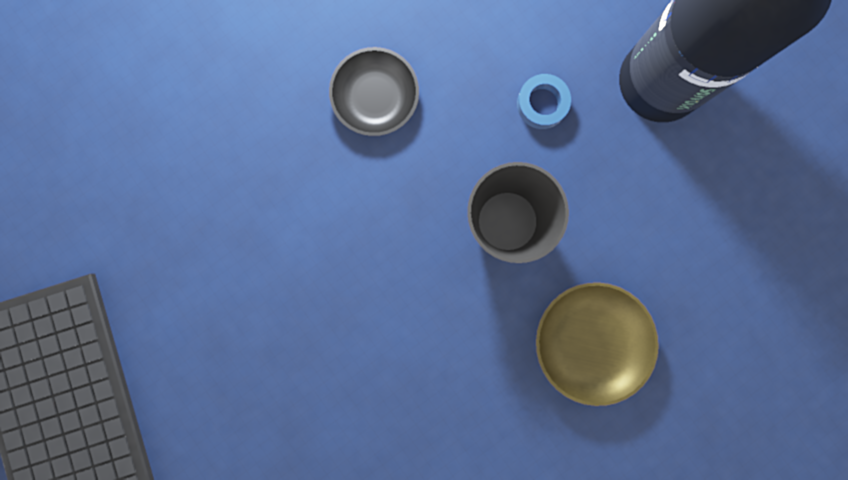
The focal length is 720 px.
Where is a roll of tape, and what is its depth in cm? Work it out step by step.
Pixel: (555, 89)
Edge pixels: (524, 121), (562, 82)
Span in pixels = sqrt((562 - 524)^2 + (121 - 82)^2) = 54 px
Real span: about 5.5 cm
Depth = focal length * real span / span in pixels = 720 * 5.5 / 54 = 73.3 cm
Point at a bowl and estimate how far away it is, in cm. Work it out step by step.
Pixel: (597, 344)
Edge pixels: (597, 283), (597, 405)
Span in pixels = 405 - 283 = 122 px
Real span: about 11.7 cm
Depth = focal length * real span / span in pixels = 720 * 11.7 / 122 = 69.0 cm
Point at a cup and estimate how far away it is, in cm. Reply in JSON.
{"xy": [518, 212], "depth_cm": 72.3}
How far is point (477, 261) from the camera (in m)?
0.723
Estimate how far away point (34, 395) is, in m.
0.697
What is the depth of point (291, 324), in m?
0.718
